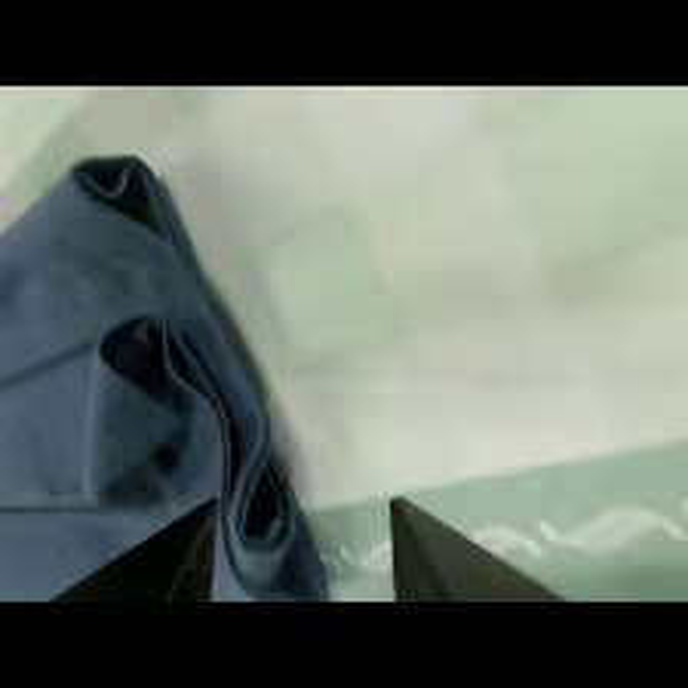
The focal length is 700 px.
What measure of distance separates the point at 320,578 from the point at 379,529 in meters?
0.04

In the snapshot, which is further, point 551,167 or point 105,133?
point 105,133

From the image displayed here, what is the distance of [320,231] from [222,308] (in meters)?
0.05

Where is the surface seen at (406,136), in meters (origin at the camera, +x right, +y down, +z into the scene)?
(0.028, -0.063, 0.181)

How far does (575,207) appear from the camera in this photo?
0.537ft

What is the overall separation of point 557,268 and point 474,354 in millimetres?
33

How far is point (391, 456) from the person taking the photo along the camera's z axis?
0.22m

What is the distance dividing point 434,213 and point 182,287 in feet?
0.32

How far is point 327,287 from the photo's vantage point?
0.695 feet

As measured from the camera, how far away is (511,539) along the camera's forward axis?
20.7 cm

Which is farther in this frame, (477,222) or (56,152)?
(56,152)

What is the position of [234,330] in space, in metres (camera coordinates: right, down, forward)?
(-0.022, -0.018, 0.242)

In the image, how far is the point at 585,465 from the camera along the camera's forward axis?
0.19 metres

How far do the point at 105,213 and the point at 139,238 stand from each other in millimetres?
16

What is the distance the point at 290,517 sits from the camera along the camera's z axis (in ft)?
0.83

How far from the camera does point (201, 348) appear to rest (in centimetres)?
25.0

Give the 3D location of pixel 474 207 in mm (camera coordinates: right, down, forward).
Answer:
(44, -44, 177)

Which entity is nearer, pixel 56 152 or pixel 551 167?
pixel 551 167

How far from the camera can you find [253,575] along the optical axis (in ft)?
0.85

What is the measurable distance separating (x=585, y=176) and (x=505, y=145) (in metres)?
0.02

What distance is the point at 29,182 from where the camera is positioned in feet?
0.90
